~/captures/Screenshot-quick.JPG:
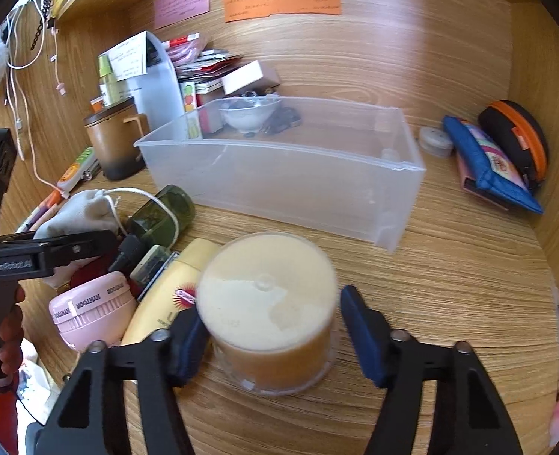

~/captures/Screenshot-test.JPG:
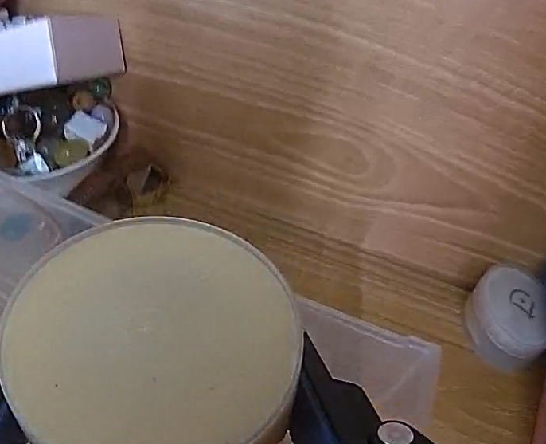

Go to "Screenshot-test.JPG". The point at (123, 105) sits 29.9 centimeters from the camera.
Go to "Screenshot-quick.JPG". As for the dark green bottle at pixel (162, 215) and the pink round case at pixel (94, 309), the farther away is the dark green bottle.
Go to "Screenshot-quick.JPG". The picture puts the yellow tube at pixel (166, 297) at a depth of 12.0 centimeters.
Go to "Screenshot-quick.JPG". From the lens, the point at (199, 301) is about 8.5 centimeters away.
